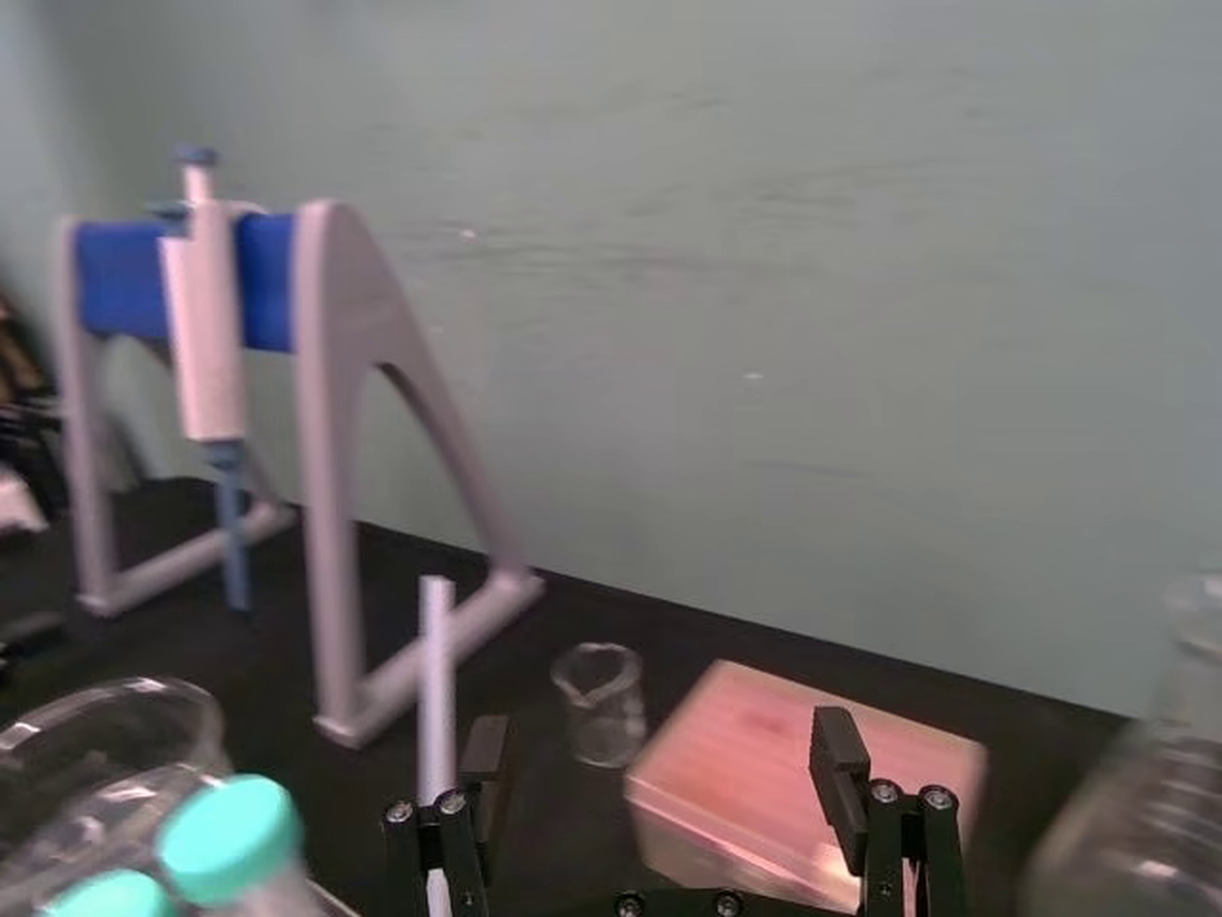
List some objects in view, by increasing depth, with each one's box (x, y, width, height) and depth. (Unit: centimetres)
tube with teal cap: [157, 776, 170, 141]; 20.8 cm
clear glass beaker: [1022, 573, 200, 344]; 22.7 cm
clear glass beaker: [0, 678, 231, 239]; 28.8 cm
pink transparent box: [626, 661, 359, 250]; 29.3 cm
pipette stand: [57, 201, 485, 546]; 34.8 cm
tube with teal cap: [155, 145, 95, 468]; 36.8 cm
small glass beaker: [552, 642, 93, 126]; 39.2 cm

